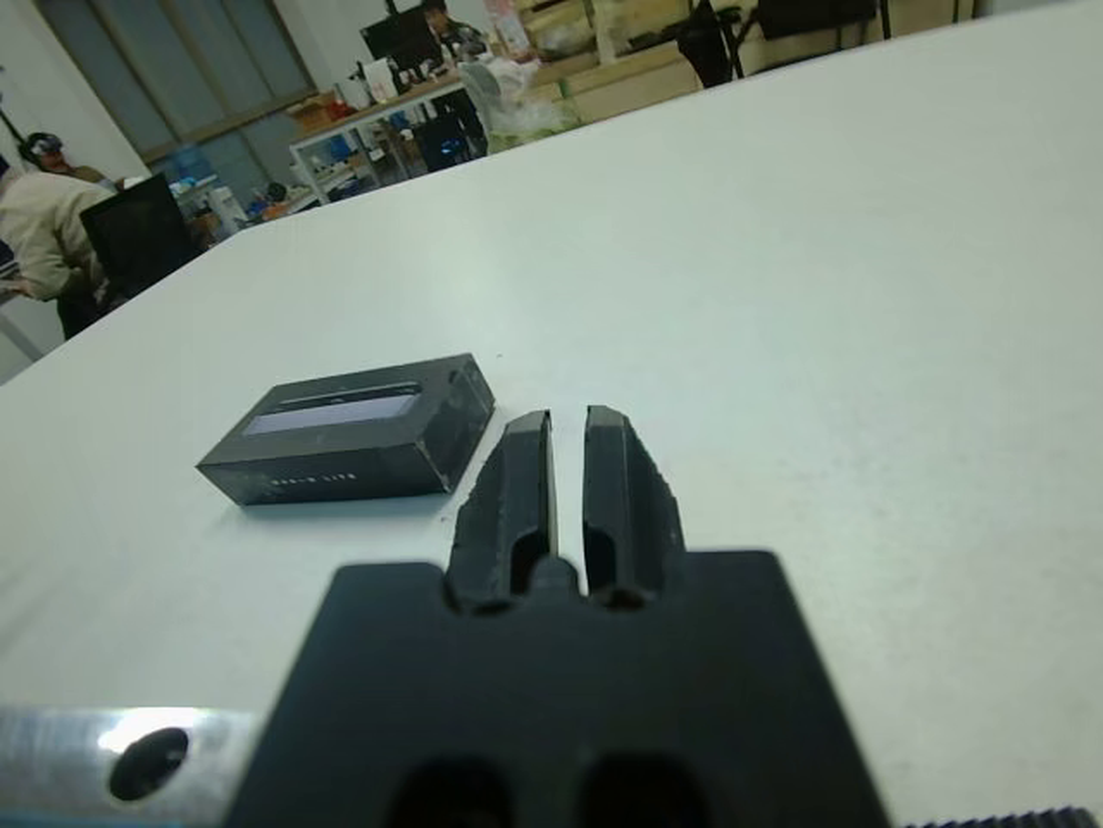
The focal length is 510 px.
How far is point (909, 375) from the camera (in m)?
0.159
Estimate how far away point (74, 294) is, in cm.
168.8
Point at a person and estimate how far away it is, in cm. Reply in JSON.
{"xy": [43, 207], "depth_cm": 157.0}
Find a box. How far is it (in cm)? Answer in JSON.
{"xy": [347, 440], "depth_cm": 18.7}
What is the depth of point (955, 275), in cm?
18.9
